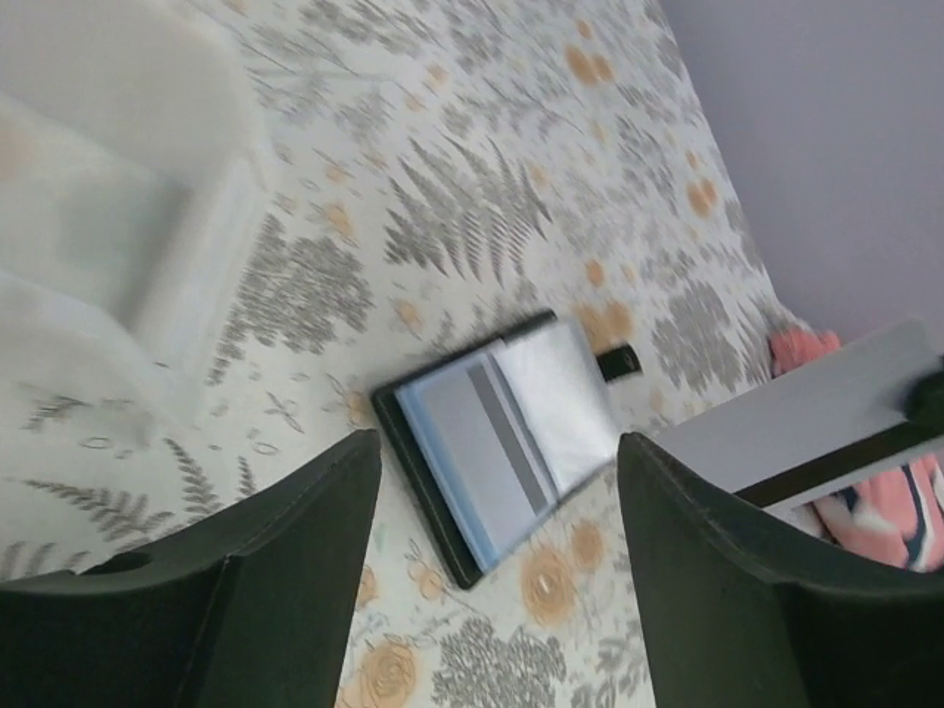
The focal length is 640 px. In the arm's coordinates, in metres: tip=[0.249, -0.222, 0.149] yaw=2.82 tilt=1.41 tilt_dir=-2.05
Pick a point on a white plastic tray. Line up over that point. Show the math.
White plastic tray: at (59, 192)
Where the gripper would land: (252, 533)
Gap right in the picture ≈ -0.096 m
Gap up in the picture ≈ 0.108 m
Picture right, in the arm's axes = (cos(yaw), sin(yaw)) = (cos(2.82), sin(2.82)) = (-0.949, 0.316)
Picture up, in the arm's axes = (-sin(yaw), cos(yaw)) = (-0.316, -0.949)
Move = gap right × picture right + gap up × picture up = -0.096 × (-0.949, 0.316) + 0.108 × (-0.316, -0.949) = (0.057, -0.133) m
New position = tip + move = (0.249, -0.222) + (0.057, -0.133) = (0.306, -0.355) m
Length of the move = √(0.057² + (-0.133)²) = 0.145 m
Lined up to begin with (within 0.02 m)? 0.145 ≥ 0.02, so no
